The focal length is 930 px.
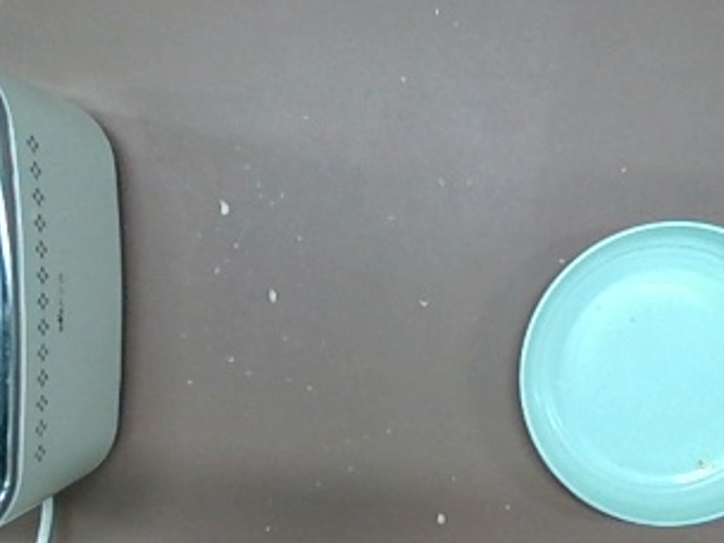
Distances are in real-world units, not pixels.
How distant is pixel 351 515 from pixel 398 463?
49 mm

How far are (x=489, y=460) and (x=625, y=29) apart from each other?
29.7cm

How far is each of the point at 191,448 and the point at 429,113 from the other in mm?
275

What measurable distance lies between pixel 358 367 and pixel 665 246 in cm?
21.7

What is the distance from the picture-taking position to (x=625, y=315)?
1.974 feet

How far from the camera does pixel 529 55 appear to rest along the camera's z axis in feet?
2.01

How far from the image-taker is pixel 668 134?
60.7 cm

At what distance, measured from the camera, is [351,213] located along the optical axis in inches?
24.36

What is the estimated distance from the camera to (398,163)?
2.025ft

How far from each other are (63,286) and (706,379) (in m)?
0.41

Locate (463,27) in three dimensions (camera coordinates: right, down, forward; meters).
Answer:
(0.066, -0.157, 0.615)

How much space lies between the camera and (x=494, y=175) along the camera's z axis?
0.61 meters

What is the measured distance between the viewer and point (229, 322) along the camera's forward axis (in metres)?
0.62

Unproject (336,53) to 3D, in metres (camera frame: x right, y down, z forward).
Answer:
(-0.015, -0.140, 0.619)

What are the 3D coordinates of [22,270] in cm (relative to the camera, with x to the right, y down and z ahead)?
(-16.5, 0.0, 45.8)

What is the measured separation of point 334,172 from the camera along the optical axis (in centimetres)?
61.9

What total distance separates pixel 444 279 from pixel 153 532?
0.864 feet

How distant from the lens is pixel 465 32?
61.5cm
